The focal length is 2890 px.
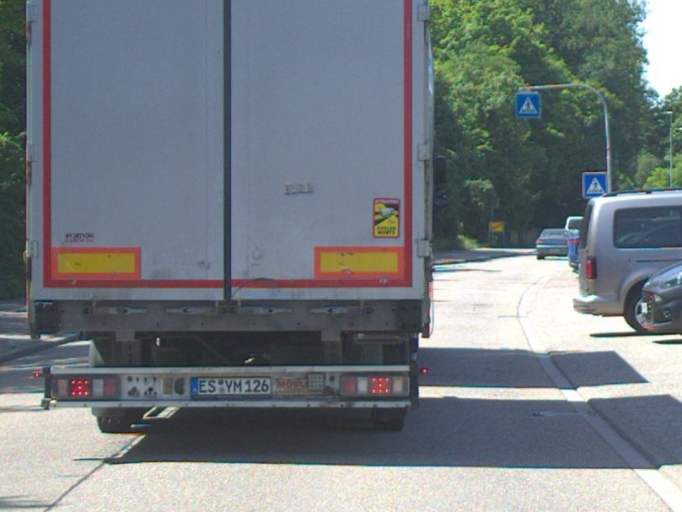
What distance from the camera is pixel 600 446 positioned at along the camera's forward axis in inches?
739

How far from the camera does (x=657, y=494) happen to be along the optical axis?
15.4m

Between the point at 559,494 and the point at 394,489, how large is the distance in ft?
2.99

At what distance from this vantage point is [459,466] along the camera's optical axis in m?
17.1

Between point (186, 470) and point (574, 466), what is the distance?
2307 millimetres

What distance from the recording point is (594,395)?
24.6 meters

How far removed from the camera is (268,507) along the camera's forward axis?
1476 cm

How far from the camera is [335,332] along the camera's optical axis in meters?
19.4

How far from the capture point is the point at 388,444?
18.4 meters

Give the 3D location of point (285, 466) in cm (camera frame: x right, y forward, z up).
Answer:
(-33, 1710, -124)

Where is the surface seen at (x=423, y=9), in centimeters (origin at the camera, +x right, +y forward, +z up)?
(50, 1741, 147)

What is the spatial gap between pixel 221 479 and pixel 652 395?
27.4ft

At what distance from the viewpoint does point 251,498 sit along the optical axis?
1526cm

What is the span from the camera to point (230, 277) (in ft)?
58.3

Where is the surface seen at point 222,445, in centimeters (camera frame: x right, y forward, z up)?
(-75, 1825, -119)

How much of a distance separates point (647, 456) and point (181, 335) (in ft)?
14.3
